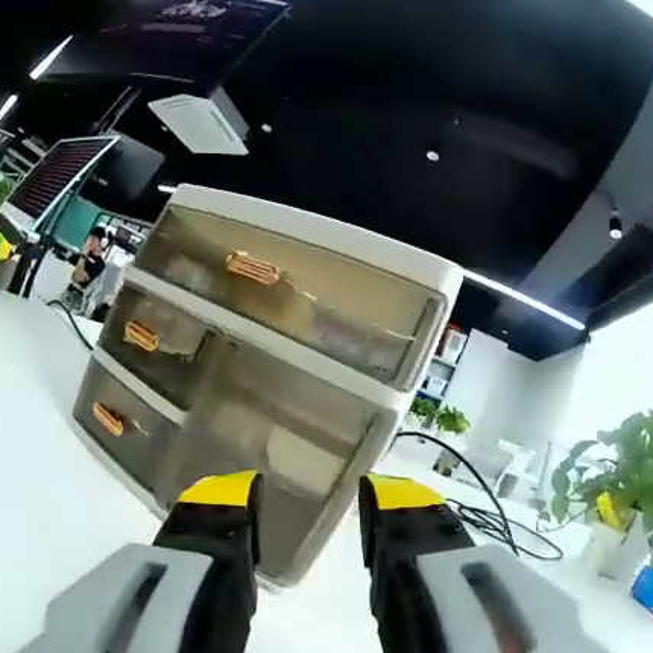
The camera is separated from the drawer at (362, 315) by 17.1 cm.
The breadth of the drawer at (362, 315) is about 5.4 cm.
